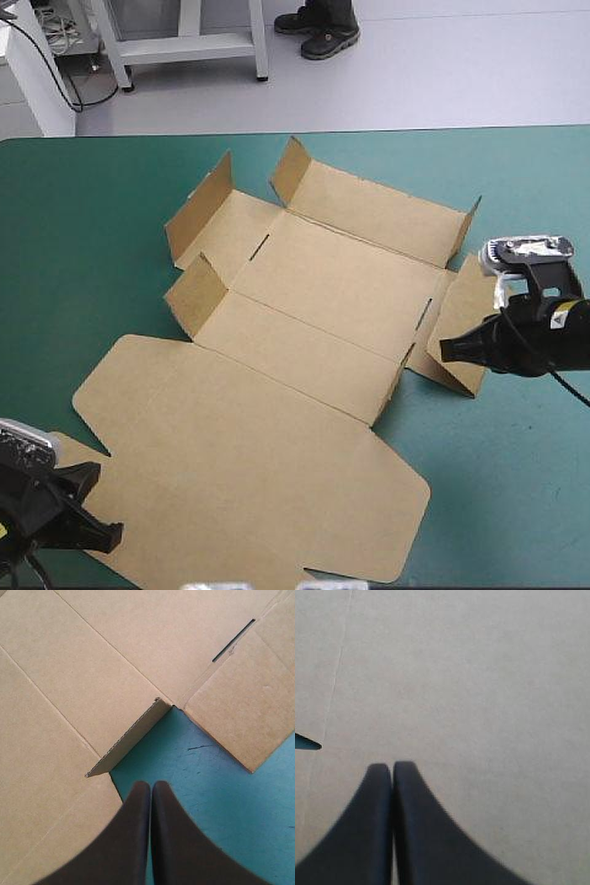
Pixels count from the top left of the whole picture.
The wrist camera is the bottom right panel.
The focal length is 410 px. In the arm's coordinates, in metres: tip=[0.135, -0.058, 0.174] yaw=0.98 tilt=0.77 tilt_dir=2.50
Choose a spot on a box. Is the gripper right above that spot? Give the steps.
Box: at (475, 655)
Where the gripper would land: (384, 825)
Gap right in the image ≈ 0.057 m
Gap up in the image ≈ 0.098 m
Image right, in the arm's axes = (cos(yaw), sin(yaw)) = (cos(0.98), sin(0.98)) = (0.557, 0.830)
Image up, in the arm's axes = (-sin(yaw), cos(yaw)) = (-0.830, 0.557)
Move = gap right × image right + gap up × image up = 0.057 × (0.557, 0.830) + 0.098 × (-0.830, 0.557) = (-0.050, 0.102) m
New position = tip + move = (0.135, -0.058) + (-0.050, 0.102) = (0.085, 0.044) m
Distance to move = √((-0.050)² + 0.102²) = 0.114 m
Lined up (within 0.02 m)? 0.114 ≥ 0.02, so no
